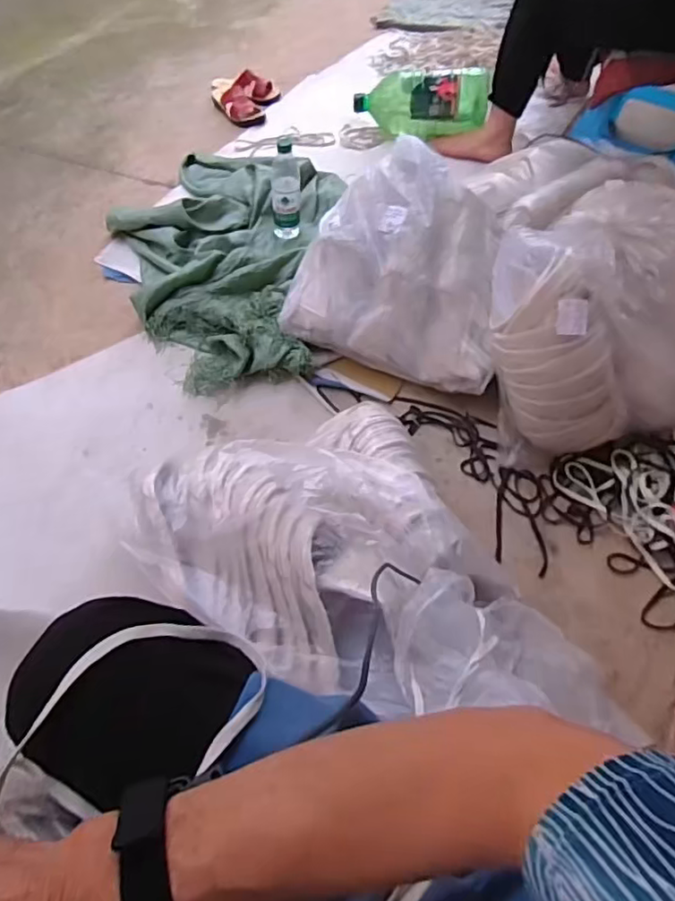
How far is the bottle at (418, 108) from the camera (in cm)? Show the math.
Endpoints: (361, 106), (489, 103)
Real size ≈ 33.9 cm
Apparent size = √((489 − 361)² + (106 − 103)²) = 128 px
Focal length ≈ 590 px
Depth = focal length × real size ÷ apparent size = 590 × 33.9 ÷ 128 = 156.3 cm
